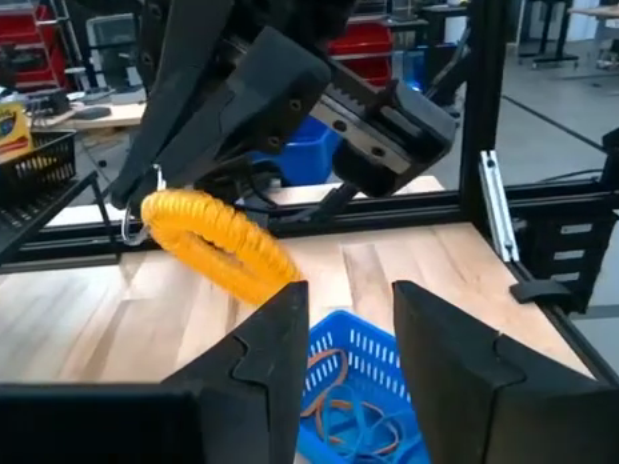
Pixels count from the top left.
You're trying to reach the orange coil located at (x=202, y=231). Move left or right? Use a full sentence. Answer: Relative to the end effector, the orange coil located at (x=202, y=231) falls on the left.
if the hand moves 30cm straight ahead, does it still fall short of the blue tray located at (x=342, y=332)
Write 1 for yes and 0 for no. Answer: 0
Let me know the depth of the orange coil located at (x=202, y=231). (Unit: cm) Use a full sentence. Answer: From where the picture was taken, the orange coil located at (x=202, y=231) is about 12.0cm away.
Gripper-frame vertical error to the orange coil located at (x=202, y=231) (cm)? Use a full sentence. Answer: In the gripper frame, the vertical correction needed to align with the orange coil located at (x=202, y=231) is 1.4cm up.
